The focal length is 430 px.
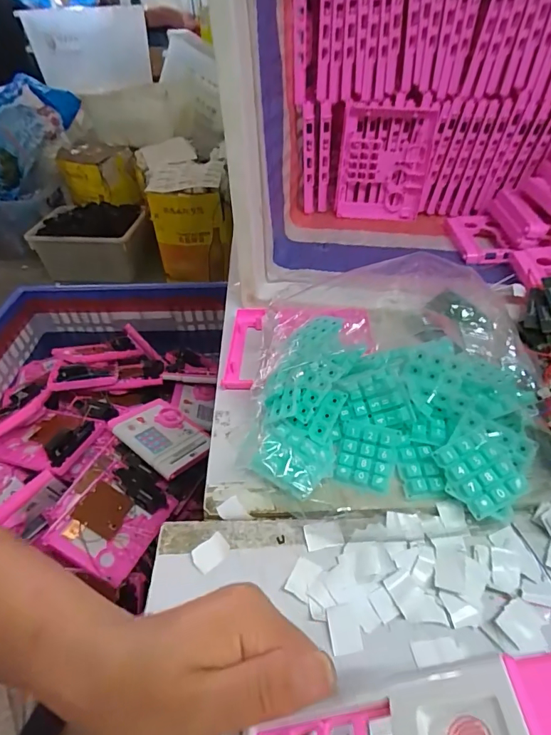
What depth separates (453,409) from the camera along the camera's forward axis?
37.5 centimetres

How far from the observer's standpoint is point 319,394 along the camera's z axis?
1.234 ft

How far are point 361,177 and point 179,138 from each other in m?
1.468

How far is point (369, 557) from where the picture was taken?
0.317 m

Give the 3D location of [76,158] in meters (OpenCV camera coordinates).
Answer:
(-0.929, -0.976, 2.000)

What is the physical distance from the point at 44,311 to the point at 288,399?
3.232ft

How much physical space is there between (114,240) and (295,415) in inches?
64.16

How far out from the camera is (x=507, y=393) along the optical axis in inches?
15.08

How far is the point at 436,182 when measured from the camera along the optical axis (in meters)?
0.682

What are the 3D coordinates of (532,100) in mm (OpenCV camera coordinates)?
(355, -370, 593)

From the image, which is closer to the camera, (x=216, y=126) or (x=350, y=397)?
(x=350, y=397)

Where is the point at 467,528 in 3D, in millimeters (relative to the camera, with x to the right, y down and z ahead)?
(151, 126, 337)

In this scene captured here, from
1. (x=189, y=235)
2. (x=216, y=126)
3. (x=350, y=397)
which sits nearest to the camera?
(x=350, y=397)

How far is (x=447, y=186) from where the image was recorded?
2.237ft

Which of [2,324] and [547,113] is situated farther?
[2,324]

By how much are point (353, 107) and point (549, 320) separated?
0.415 m

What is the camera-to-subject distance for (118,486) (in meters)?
0.710

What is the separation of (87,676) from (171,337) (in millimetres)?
1046

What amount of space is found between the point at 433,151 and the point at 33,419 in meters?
0.825

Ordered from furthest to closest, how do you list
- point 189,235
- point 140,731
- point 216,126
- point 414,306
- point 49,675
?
point 216,126 → point 189,235 → point 414,306 → point 49,675 → point 140,731

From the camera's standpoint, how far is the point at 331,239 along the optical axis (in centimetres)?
67.2

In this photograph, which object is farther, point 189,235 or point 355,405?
point 189,235

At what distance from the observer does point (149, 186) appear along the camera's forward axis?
5.165 feet
